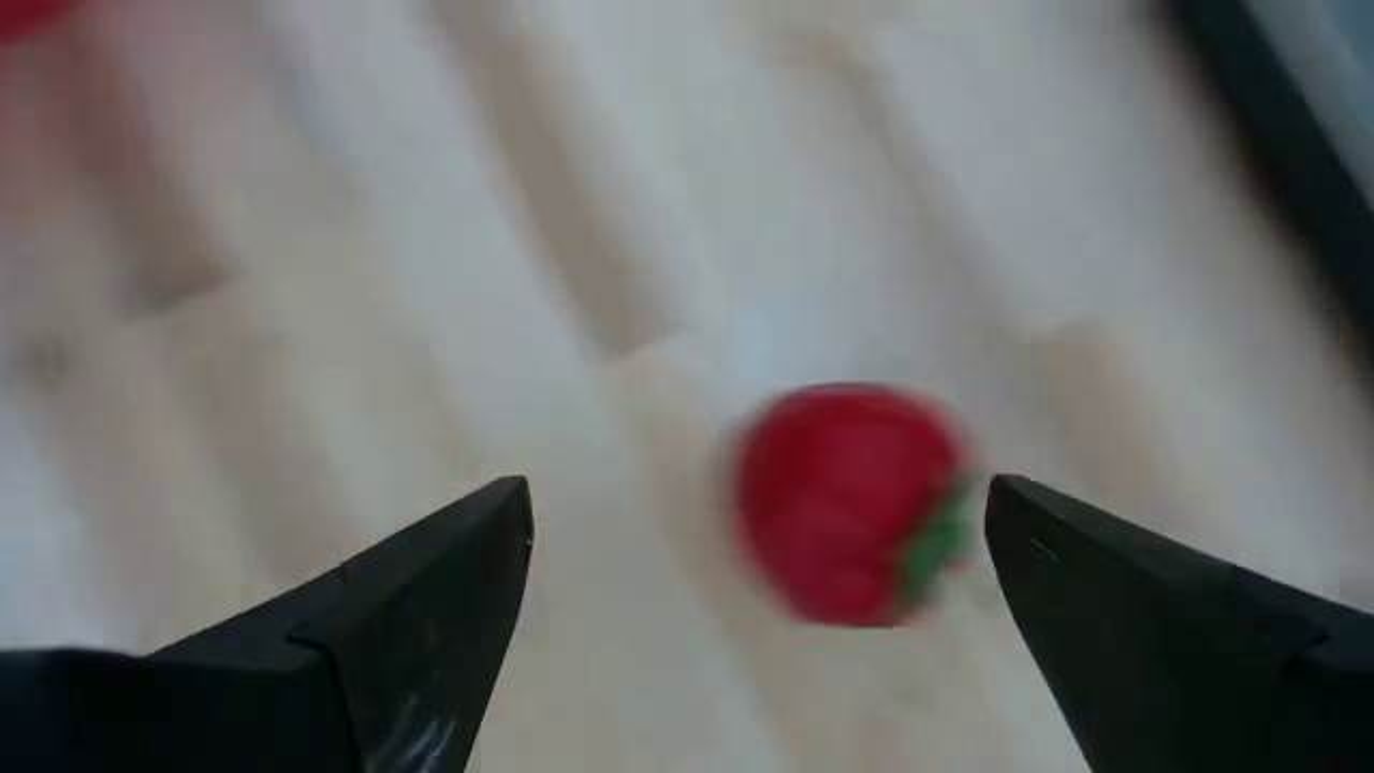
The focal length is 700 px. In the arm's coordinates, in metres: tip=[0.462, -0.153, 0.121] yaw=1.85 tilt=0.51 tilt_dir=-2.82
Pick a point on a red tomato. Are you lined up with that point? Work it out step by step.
Red tomato: at (851, 471)
Spot straight below the gripper: (742, 507)
Error right in the image ≈ 0.025 m
Error up in the image ≈ 0.008 m
Image right, in the arm's axes = (cos(yaw), sin(yaw)) = (cos(1.85), sin(1.85)) = (-0.276, 0.961)
Image up, in the arm's axes = (-sin(yaw), cos(yaw)) = (-0.961, -0.276)
Move = error right × image right + error up × image up = 0.025 × (-0.276, 0.961) + 0.008 × (-0.961, -0.276) = (-0.015, 0.022) m
Goal = tip + move = (0.462, -0.153) + (-0.015, 0.022) = (0.447, -0.131) m
Length of the move = √((-0.015)² + 0.022²) = 0.027 m
Lined up (within 0.02 m)? 0.027 ≥ 0.02, so no
